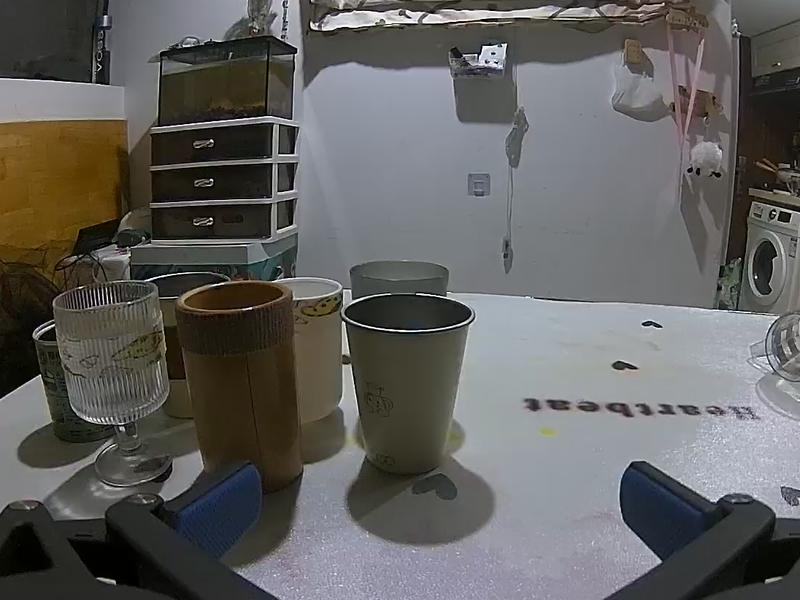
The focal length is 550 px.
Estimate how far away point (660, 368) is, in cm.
52.1
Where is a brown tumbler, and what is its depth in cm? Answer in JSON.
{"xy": [236, 328], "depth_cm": 27.3}
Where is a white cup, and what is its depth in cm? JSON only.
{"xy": [317, 298], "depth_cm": 36.2}
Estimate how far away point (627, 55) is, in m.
1.127
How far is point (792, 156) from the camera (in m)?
2.903
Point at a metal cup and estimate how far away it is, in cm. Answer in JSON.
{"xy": [406, 341], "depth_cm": 29.7}
